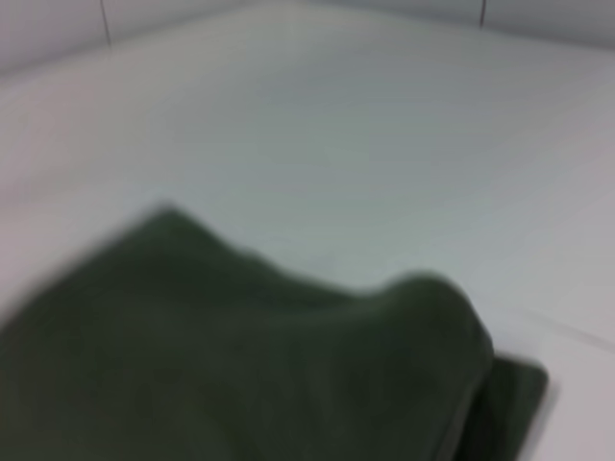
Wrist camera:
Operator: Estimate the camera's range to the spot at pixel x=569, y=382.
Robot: The depth is 28.7 centimeters.
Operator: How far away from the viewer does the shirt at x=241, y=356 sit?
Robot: It's roughly 30.3 centimeters from the lens.
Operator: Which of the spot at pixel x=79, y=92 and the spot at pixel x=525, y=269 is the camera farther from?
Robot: It would be the spot at pixel x=79, y=92.
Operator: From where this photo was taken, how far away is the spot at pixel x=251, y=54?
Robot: About 75.2 centimeters from the camera.
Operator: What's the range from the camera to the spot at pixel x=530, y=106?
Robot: Around 59.5 centimeters.
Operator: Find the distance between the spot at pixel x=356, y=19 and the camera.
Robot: The camera is 89.2 centimeters from the spot at pixel x=356, y=19.
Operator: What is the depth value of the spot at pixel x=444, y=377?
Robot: It's about 28.5 centimeters away.
